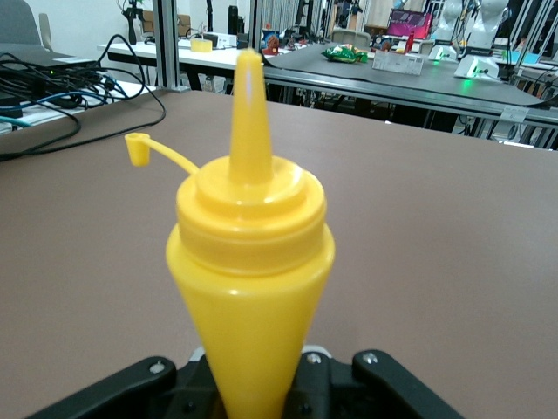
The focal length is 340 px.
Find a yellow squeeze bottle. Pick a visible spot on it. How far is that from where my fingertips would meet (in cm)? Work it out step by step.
Where the fingertips would meet: pixel (258, 333), depth ≈ 16.4 cm
Yellow squeeze bottle: pixel (250, 248), depth ≈ 6.7 cm
Forward = object depth − fingertip depth = 6.7 − 16.4 = -9.7 cm
Right of the fingertips ≈ 0.5 cm
Down from the fingertips ≈ -5.2 cm
Straight-line distance = √(forward² + right² + down²) = √((-9.7)² + 0.5² + (-5.2)²) = 11.0 cm
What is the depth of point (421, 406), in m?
0.090
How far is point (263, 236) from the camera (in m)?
0.067
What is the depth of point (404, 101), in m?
1.303
